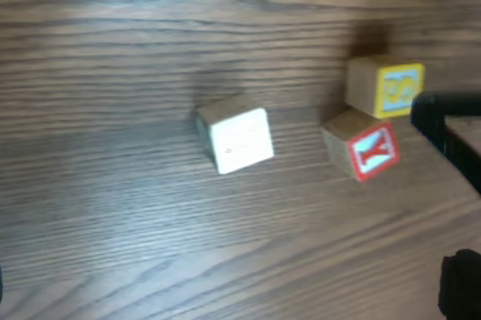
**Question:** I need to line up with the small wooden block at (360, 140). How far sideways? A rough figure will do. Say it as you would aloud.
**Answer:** right eight centimetres

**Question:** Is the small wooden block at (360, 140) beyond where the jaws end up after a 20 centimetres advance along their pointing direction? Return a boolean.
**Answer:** false

